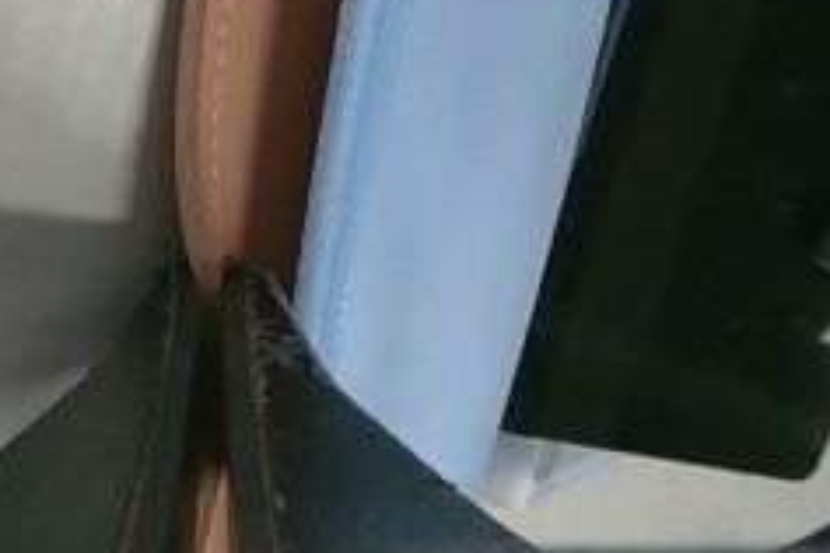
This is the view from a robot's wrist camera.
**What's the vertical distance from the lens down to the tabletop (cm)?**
9.0cm

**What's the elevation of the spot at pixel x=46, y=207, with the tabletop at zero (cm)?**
0.0cm

